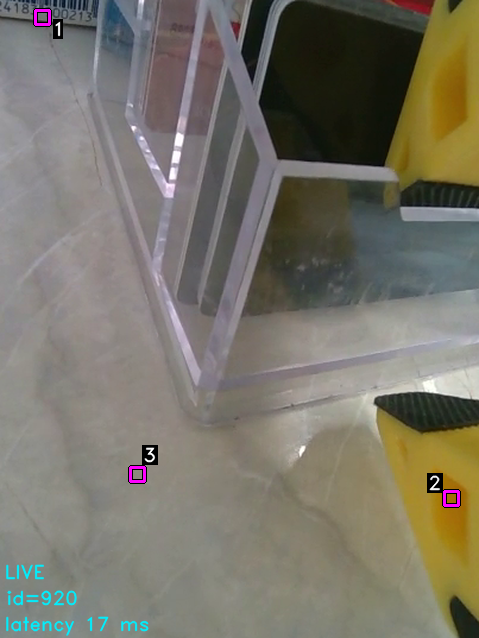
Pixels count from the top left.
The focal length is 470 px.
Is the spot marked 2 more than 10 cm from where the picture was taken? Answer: No.
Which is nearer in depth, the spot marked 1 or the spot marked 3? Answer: spot marked 3
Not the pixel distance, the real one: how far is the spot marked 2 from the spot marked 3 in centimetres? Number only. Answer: 4.9
